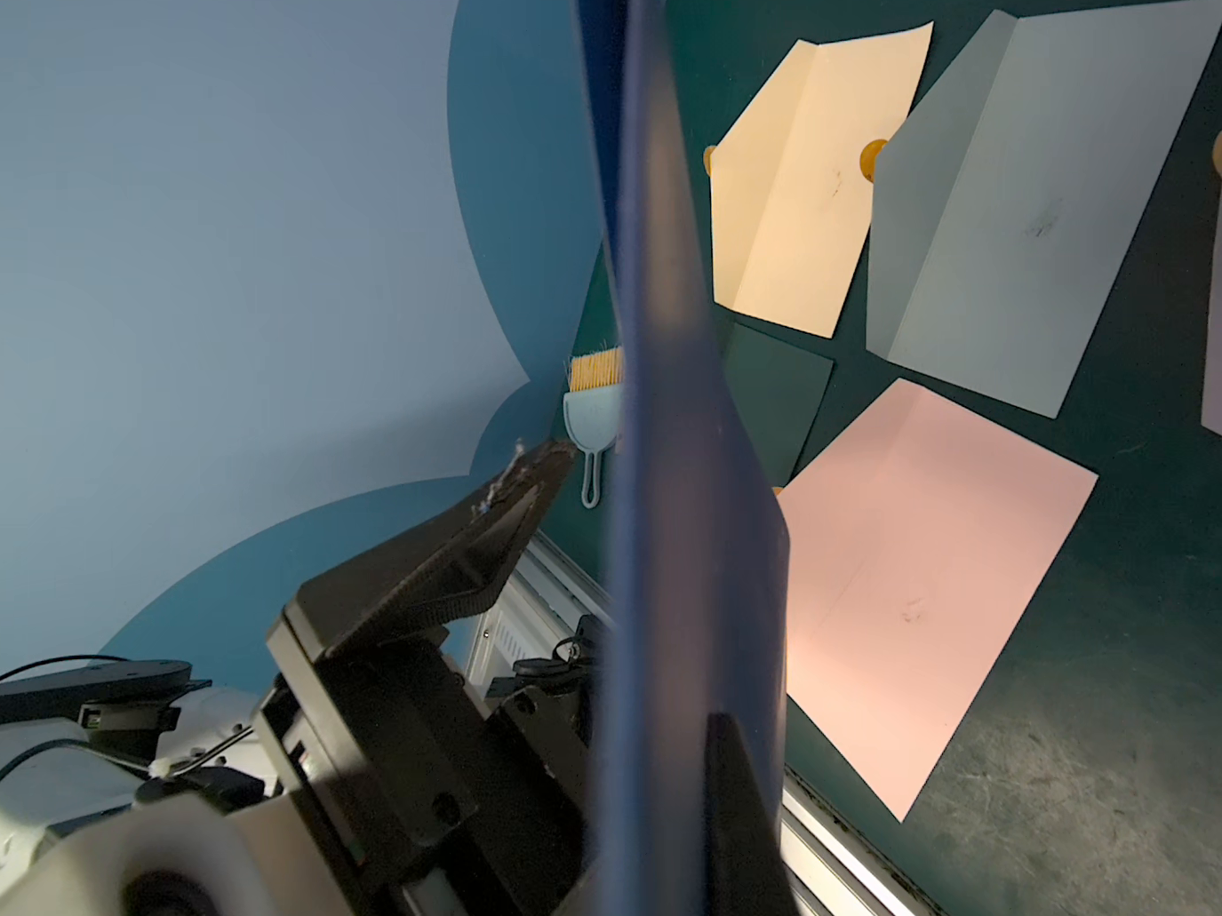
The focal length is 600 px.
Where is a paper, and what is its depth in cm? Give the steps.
Position in the image: (933, 509)
Opposite edges: (809, 716), (979, 418)
Size in the image = √((979 - 809)² + (716 - 418)²) = 343 px
Actual size ≈ 21.7 cm
Distance = focal length × actual size / size in the image = 600 × 21.7 / 343 = 38.0 cm
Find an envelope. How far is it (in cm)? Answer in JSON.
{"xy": [791, 187], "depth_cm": 50.4}
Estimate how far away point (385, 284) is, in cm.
62.7
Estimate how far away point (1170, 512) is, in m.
0.292
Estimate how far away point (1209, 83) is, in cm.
30.9
